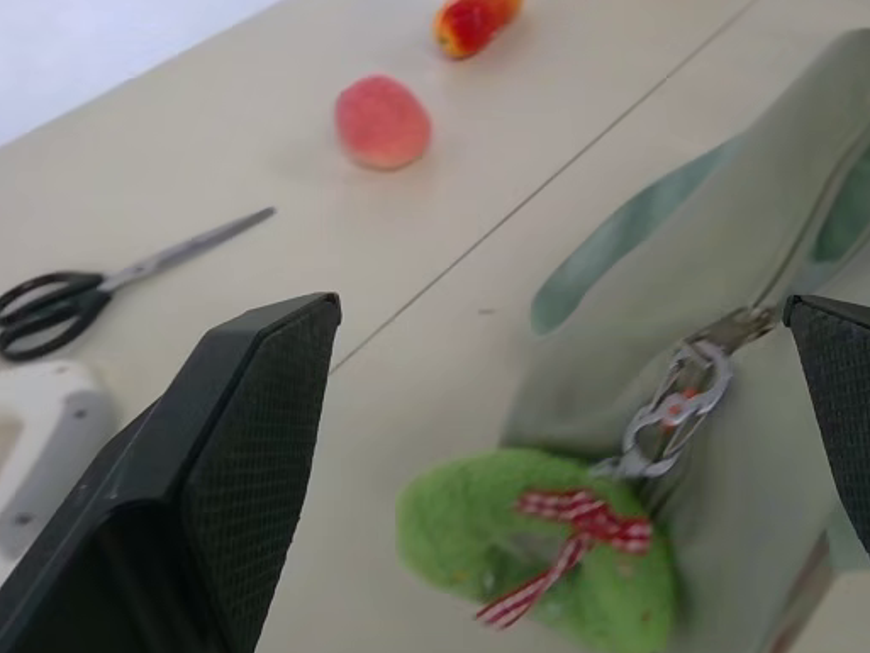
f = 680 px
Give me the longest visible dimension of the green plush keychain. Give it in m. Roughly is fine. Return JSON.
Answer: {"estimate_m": 0.07}
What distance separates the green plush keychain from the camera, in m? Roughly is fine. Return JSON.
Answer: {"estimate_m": 0.16}
